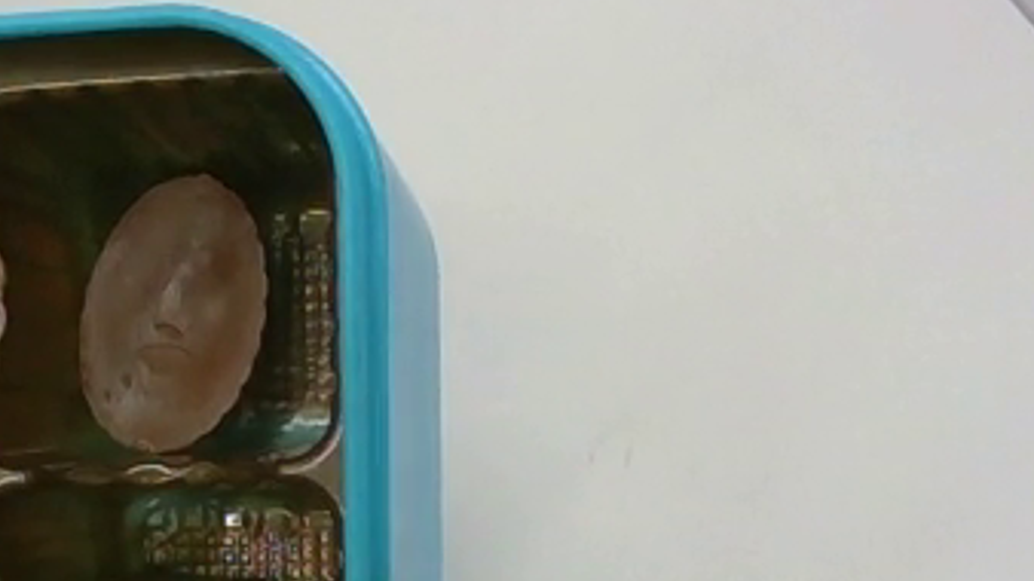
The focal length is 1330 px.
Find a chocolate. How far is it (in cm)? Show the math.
Position in the image: (172, 313)
Endpoints: (172, 181), (172, 447)
Size in pixels = 447 - 181 = 266 px
Real size: about 3.4 cm
Distance from the camera = focal length * real size / size in pixels = 1330 * 3.4 / 266 = 17.0 cm
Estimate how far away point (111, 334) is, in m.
0.171
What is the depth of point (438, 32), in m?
0.378
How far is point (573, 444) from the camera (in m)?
0.347
